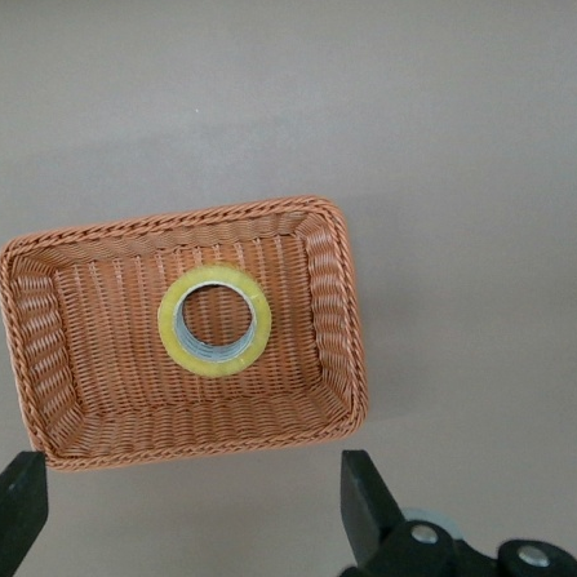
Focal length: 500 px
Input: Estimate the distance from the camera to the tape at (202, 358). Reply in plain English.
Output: The camera is 50.9 centimeters from the tape at (202, 358).
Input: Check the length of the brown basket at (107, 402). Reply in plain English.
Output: My estimate is 34.1 centimeters.
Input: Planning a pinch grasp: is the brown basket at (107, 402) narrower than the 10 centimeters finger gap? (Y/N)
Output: N
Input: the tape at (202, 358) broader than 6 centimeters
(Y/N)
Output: Y
